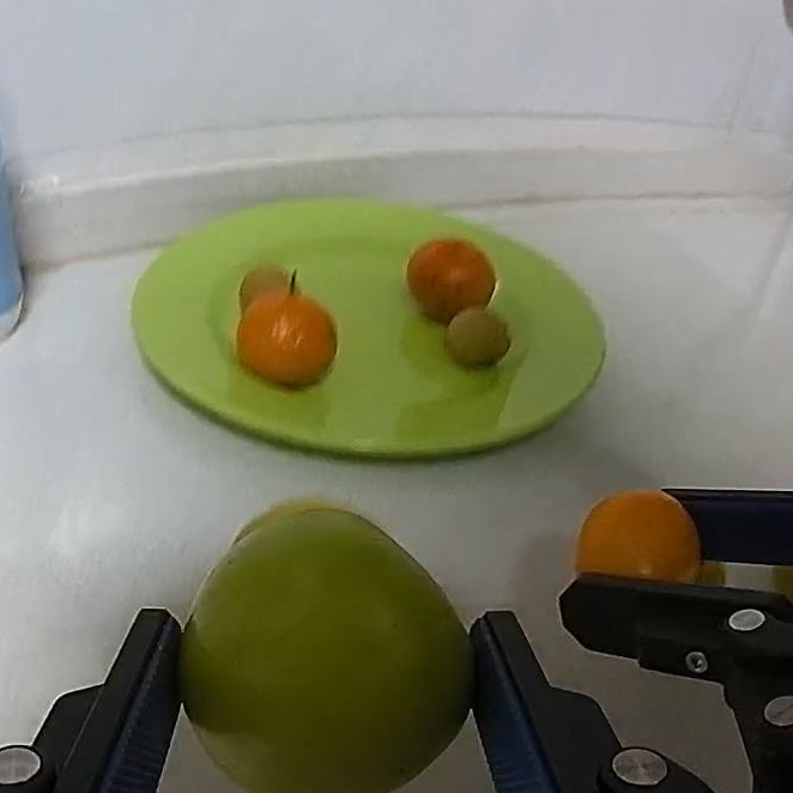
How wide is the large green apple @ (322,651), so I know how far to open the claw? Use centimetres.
4.4 centimetres
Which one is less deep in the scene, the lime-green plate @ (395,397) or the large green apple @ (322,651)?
the large green apple
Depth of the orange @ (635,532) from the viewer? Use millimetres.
157 millimetres
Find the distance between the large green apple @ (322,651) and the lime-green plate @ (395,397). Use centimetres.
21.5 centimetres
